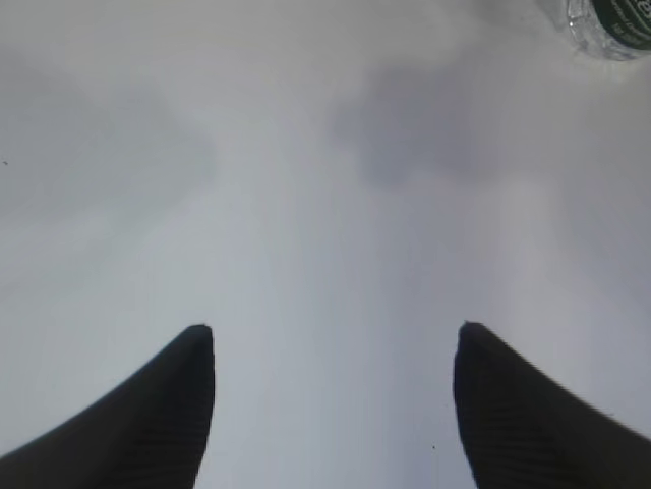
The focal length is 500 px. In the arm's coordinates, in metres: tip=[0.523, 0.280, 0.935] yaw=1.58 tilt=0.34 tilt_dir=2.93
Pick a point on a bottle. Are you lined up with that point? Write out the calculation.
Bottle: at (611, 30)
Spot straight below the gripper: (308, 273)
Error right in the picture ≈ 0.151 m
Error up in the picture ≈ 0.127 m
Picture right, in the arm's axes = (cos(yaw), sin(yaw)) = (cos(1.58), sin(1.58)) = (-0.009, 1.000)
Picture up, in the arm's axes = (-sin(yaw), cos(yaw)) = (-1.000, -0.009)
Move = error right * picture right + error up * picture up = 0.151 * (-0.009, 1.000) + 0.127 * (-1.000, -0.009) = (-0.128, 0.150) m
New position = tip + move = (0.523, 0.280) + (-0.128, 0.150) = (0.395, 0.430) m
Length of the move = sqrt((-0.128)^2 + 0.150^2) = 0.197 m
Lined up (within 0.02 m)? 0.197 >= 0.02, so no
